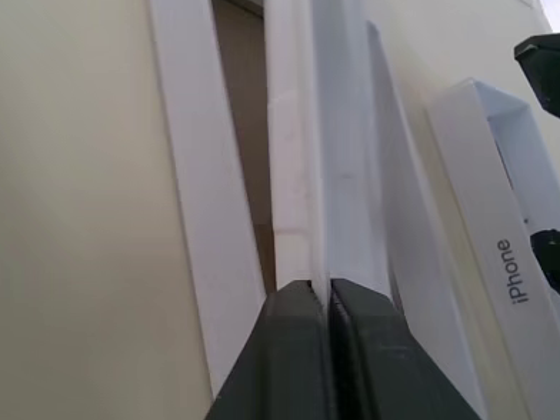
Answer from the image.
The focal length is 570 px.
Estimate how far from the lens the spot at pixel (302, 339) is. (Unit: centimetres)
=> 7.1
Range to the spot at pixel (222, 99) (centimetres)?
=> 13.5
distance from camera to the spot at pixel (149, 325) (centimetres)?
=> 12.1
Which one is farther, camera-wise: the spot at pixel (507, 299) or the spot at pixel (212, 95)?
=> spot at pixel (507, 299)
